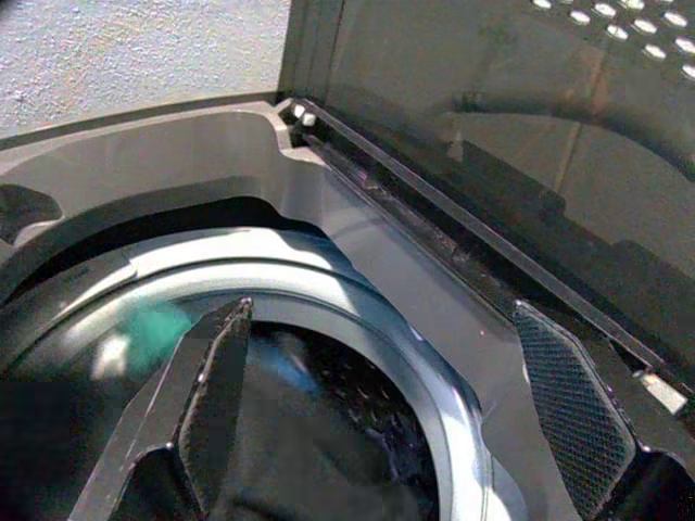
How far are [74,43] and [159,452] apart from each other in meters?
0.521

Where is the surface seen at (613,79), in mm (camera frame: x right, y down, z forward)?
(132, -88, 219)

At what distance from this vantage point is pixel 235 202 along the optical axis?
1.414ft

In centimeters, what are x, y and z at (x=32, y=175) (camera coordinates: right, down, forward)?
(-21.2, -5.4, 29.4)

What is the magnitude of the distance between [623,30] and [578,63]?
2.3 cm

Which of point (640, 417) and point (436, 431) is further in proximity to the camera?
point (436, 431)

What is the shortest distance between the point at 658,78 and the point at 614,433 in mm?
203

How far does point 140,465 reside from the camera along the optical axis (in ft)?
0.215

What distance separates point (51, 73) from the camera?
1.472 ft

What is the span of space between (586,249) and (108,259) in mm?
349

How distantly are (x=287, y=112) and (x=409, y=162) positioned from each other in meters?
0.121

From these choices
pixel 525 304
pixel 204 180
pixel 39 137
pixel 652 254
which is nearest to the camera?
pixel 525 304

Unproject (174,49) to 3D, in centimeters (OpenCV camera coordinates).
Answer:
(-20.6, -24.5, 52.1)

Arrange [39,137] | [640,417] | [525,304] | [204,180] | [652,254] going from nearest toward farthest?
[640,417], [525,304], [652,254], [39,137], [204,180]

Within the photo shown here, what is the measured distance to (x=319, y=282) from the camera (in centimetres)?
45.5

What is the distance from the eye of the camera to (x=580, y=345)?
8.6 cm

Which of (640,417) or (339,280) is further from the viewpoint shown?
(339,280)

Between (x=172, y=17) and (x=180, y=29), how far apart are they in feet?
0.055

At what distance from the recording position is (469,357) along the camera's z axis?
30.7 cm

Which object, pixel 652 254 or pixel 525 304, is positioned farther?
pixel 652 254

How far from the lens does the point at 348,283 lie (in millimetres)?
458

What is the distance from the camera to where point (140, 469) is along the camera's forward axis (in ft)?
0.214

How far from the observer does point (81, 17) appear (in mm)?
437
